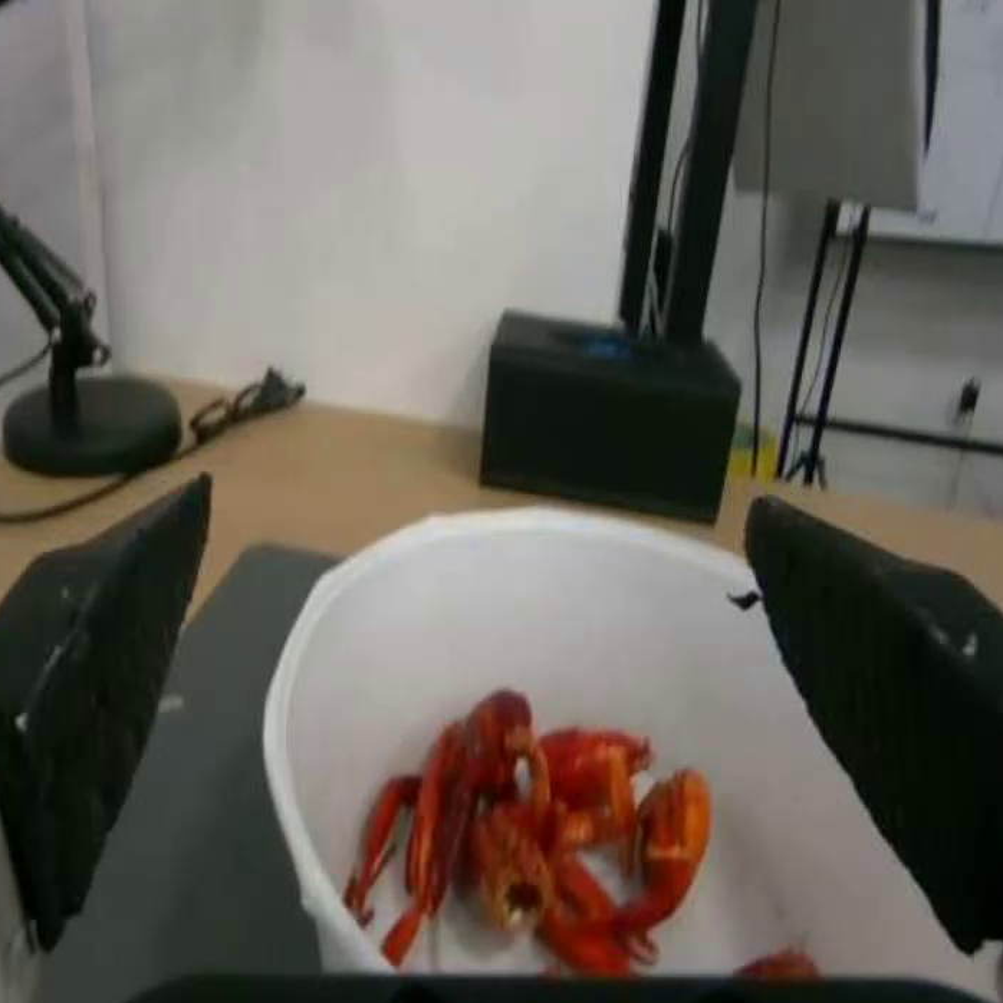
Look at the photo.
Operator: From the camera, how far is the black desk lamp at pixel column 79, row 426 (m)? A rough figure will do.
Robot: Depth: 0.58 m.
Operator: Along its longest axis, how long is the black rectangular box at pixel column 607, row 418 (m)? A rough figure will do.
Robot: Best guess, 0.20 m.
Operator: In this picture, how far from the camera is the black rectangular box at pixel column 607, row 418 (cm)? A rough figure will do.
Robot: About 57 cm.
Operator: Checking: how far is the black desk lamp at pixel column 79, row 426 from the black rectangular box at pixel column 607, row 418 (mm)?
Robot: Roughly 437 mm.
